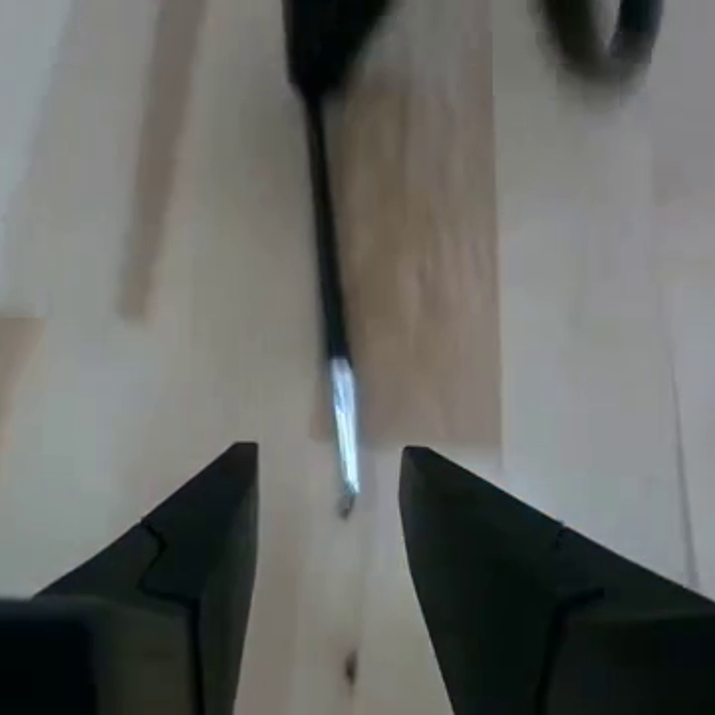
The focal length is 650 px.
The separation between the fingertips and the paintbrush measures 12.3 cm.
